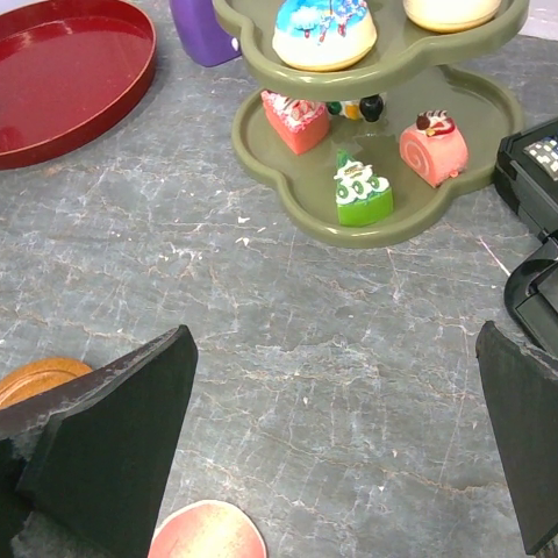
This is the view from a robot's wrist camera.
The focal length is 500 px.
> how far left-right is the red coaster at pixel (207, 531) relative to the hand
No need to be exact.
8 centimetres left.
